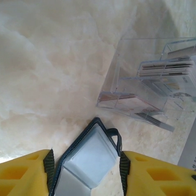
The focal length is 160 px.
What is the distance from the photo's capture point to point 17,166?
6.8 cm

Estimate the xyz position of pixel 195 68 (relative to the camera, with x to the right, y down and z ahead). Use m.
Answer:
(0.105, -0.031, 0.180)

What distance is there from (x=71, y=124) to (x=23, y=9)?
0.135m

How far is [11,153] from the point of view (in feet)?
0.513

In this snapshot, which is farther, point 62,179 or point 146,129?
point 146,129

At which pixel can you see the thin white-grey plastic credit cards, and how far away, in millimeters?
(170, 72), 179 millimeters

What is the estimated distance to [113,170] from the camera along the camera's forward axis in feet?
1.032

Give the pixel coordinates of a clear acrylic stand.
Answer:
(133, 53)

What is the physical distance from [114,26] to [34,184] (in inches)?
8.22

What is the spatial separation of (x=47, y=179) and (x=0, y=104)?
93mm

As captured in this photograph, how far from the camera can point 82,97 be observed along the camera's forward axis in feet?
0.682

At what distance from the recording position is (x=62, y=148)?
0.204 metres

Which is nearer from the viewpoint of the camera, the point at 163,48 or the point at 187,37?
the point at 163,48

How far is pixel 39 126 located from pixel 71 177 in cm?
9.6

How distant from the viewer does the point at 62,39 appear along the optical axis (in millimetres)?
168

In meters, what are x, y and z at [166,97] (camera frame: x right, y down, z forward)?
(0.108, -0.001, 0.261)

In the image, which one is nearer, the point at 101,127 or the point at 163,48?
the point at 101,127

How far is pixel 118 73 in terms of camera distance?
0.249 m

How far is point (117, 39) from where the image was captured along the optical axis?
0.229m
